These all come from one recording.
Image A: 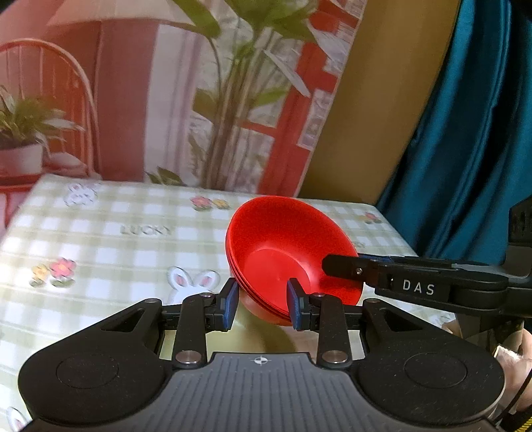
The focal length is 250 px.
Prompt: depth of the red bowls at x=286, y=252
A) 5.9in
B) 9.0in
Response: B) 9.0in

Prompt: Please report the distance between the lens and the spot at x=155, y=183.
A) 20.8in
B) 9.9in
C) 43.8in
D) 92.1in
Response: A) 20.8in

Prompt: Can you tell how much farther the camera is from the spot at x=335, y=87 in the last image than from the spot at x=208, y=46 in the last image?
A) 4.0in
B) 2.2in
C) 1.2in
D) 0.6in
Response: A) 4.0in

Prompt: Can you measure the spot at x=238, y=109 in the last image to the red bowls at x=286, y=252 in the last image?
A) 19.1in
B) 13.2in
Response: B) 13.2in

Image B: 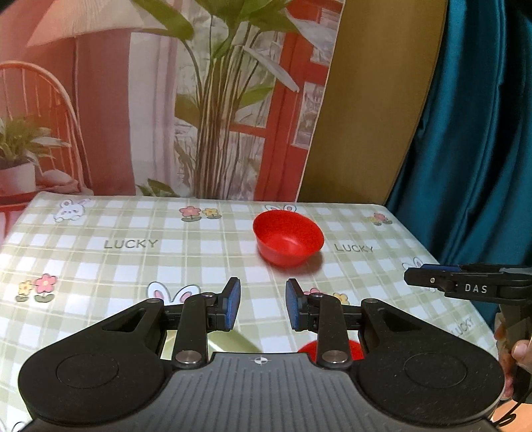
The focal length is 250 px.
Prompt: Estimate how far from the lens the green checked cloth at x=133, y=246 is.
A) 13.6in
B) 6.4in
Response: A) 13.6in

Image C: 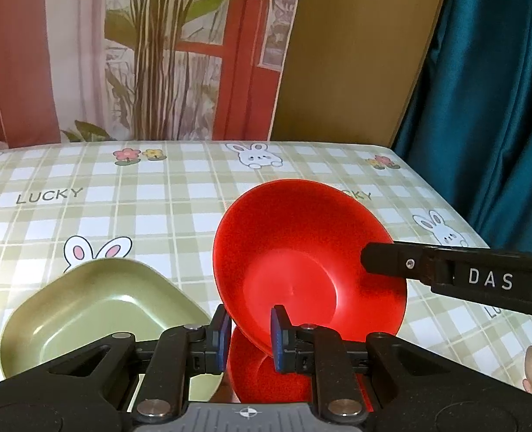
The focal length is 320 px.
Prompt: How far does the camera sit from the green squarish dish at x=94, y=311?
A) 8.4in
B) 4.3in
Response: A) 8.4in

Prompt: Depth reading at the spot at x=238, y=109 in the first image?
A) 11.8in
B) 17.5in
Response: B) 17.5in

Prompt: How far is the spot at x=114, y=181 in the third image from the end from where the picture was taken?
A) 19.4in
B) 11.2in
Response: A) 19.4in

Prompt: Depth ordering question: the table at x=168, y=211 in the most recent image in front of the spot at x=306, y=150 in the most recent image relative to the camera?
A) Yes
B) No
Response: A) Yes

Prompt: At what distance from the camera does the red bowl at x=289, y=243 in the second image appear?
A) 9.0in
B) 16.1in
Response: B) 16.1in

